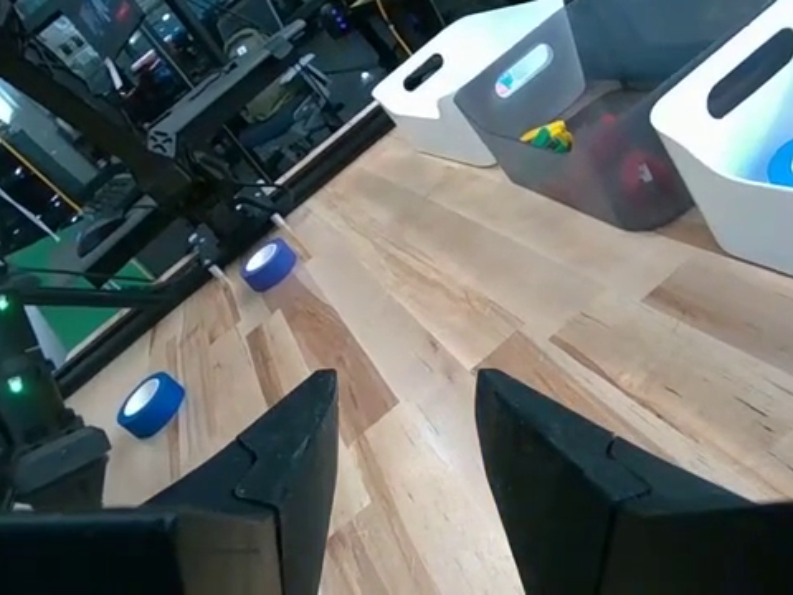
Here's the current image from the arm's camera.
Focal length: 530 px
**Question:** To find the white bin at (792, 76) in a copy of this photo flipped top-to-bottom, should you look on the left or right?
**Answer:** Right

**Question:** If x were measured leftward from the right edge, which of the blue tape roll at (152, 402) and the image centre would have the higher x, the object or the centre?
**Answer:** The object

